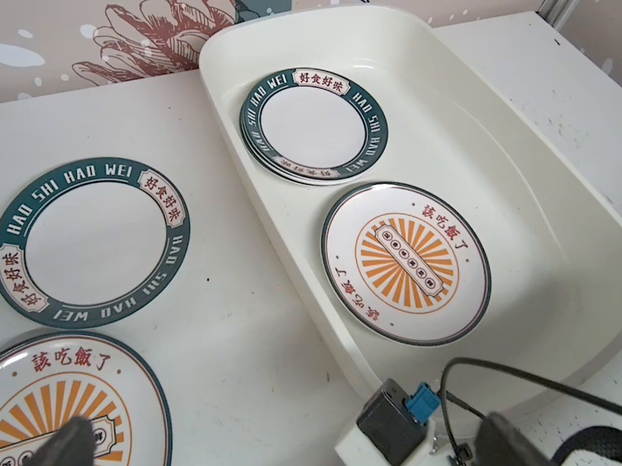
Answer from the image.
Would pulling the teal-rimmed plate at pixel column 89, row 242 to the right bring it closer to the centre of the photo?
1: yes
2: no
Answer:
1: yes
Which way, right or left, should you tell someone standing in front of the camera and facing it to turn so the sunburst plate at pixel column 6, row 428 is straight ahead?
1: right
2: left
Answer:
1: right
